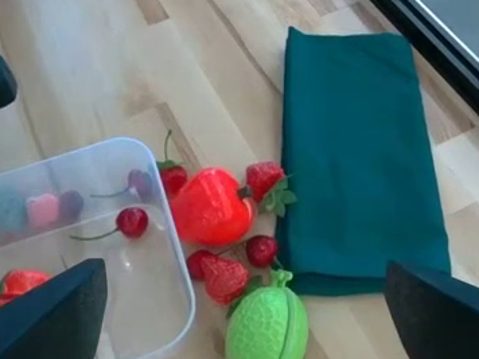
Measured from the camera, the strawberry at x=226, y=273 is 29.8 centimetres away.
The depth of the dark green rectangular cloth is 32.7 centimetres.
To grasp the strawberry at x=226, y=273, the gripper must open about 2.9 centimetres.
